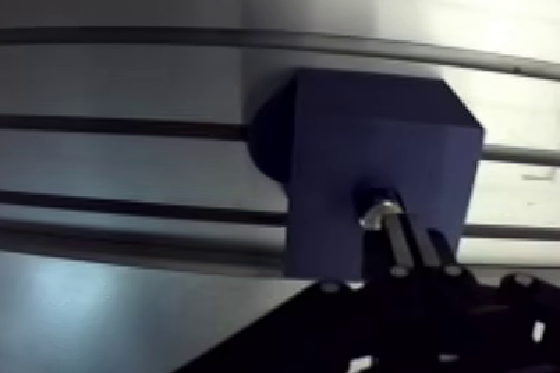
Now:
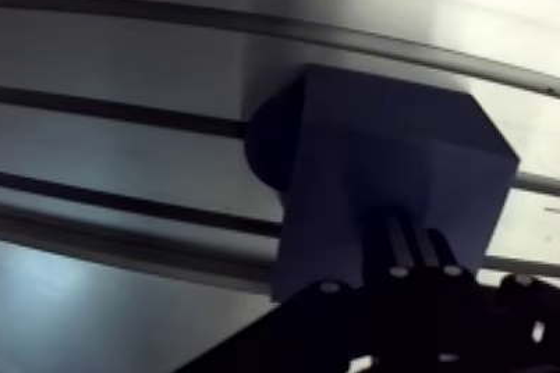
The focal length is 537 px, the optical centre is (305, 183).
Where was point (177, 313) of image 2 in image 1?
[200, 306]
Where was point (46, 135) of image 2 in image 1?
[67, 155]
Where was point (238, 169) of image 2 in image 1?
[245, 167]
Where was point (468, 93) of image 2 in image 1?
[441, 80]
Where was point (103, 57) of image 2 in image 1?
[113, 80]
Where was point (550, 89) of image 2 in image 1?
[517, 69]
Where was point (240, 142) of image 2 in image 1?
[244, 144]
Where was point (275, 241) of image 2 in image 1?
[282, 230]
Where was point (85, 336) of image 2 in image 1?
[116, 336]
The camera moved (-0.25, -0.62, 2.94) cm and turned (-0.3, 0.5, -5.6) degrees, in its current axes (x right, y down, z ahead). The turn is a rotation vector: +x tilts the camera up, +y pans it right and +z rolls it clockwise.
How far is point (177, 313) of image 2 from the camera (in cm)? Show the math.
Match in image 1: (200, 306)
Lens distortion: too large to triangulate
Estimated depth ≈ 28.0 cm
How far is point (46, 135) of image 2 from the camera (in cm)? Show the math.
Match in image 1: (67, 155)
Lens distortion: too large to triangulate
Estimated depth ≈ 24.5 cm
